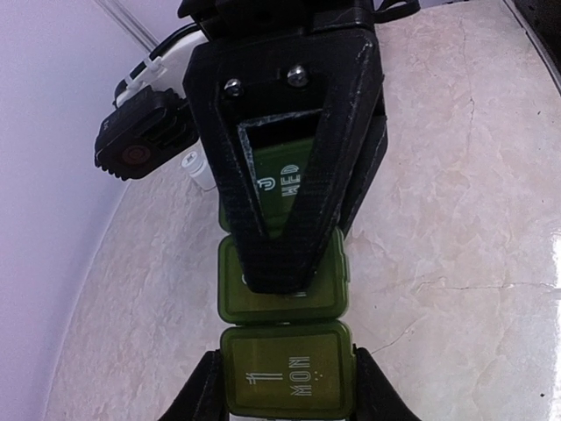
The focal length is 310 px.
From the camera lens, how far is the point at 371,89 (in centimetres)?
8.1

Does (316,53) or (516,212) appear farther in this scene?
(516,212)

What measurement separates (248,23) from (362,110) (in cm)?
4.7

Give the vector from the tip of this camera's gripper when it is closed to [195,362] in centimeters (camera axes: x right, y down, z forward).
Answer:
(-8.4, 9.6, 17.4)

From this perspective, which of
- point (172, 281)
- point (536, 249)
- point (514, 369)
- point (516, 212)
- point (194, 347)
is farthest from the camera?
point (172, 281)

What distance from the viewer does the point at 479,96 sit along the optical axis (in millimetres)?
248

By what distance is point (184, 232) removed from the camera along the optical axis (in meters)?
0.38

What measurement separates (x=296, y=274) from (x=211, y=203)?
0.32 meters

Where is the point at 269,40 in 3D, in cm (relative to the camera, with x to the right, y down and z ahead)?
(-0.4, -5.4, 8.9)

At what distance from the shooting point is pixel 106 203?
0.58 meters

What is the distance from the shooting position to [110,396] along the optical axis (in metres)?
0.30

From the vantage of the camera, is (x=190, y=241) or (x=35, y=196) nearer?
(x=190, y=241)

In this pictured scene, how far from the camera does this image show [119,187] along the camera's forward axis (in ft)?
1.99

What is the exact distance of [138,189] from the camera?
21.50 inches

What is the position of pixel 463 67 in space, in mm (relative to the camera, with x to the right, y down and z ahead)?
(202, -160, 277)

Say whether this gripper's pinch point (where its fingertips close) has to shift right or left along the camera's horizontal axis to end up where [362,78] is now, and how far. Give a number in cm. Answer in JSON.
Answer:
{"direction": "right", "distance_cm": 2.1}

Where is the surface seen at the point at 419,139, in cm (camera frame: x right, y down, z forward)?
(12.8, -6.6, 26.4)

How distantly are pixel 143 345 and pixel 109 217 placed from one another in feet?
1.18

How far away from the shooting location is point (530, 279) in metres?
0.15

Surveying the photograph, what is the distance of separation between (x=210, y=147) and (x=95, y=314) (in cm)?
45.9

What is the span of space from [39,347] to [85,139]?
426mm

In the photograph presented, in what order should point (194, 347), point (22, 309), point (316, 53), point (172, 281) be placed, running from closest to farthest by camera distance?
point (316, 53) < point (194, 347) < point (172, 281) < point (22, 309)

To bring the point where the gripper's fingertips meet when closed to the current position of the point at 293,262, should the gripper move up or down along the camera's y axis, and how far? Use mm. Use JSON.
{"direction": "up", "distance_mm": 37}

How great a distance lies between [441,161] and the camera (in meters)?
0.24

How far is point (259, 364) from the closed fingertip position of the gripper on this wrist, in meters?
0.01

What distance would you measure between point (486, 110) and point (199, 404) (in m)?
0.31

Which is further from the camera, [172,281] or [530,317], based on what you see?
[172,281]
